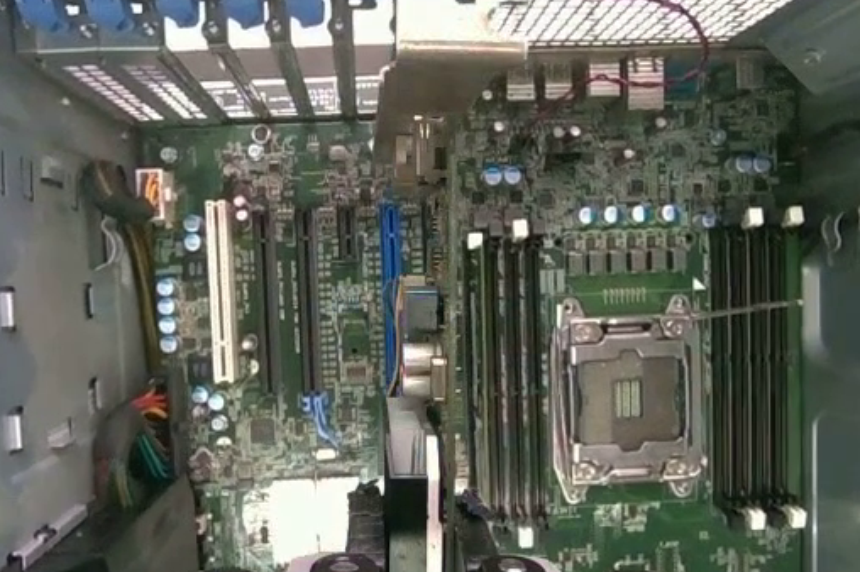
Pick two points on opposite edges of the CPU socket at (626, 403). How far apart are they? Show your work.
Physical size ~ 8.2 cm
Edge pixels: (622, 318), (630, 482)
Size in the image = sqrt((630 - 622)**2 + (482 - 318)**2) = 164 px
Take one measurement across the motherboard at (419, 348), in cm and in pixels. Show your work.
Physical size ~ 31.6 cm
Edge pixels: (165, 354), (798, 341)
Size in the image = sqrt((798 - 165)**2 + (354 - 341)**2) = 633 px
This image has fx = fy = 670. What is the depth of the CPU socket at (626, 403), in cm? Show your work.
Depth = focal length * physical size / size in the image = 670 * 8.2 / 164 = 33.5 cm
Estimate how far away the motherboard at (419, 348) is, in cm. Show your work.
Depth = focal length * physical size / size in the image = 670 * 31.6 / 633 = 33.4 cm
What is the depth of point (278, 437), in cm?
32.8
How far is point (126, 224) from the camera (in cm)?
30.0
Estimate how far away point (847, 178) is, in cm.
29.9
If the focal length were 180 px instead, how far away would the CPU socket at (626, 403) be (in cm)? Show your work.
Depth = focal length * physical size / size in the image = 180 * 8.2 / 164 = 9.0 cm
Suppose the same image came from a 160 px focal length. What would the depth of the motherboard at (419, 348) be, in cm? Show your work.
Depth = focal length * physical size / size in the image = 160 * 31.6 / 633 = 8.0 cm
